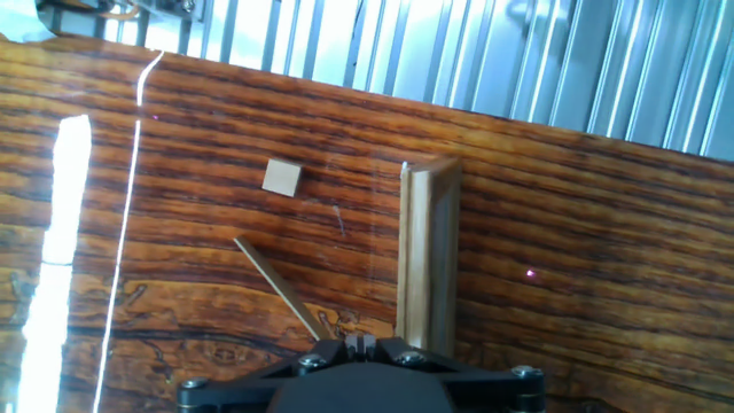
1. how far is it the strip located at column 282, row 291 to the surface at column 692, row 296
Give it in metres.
about 0.417 m
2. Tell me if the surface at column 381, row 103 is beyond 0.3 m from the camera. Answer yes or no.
yes
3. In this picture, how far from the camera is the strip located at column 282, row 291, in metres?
about 0.498 m
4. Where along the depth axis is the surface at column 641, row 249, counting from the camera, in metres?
about 0.529 m
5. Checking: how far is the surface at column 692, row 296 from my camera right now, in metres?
about 0.535 m
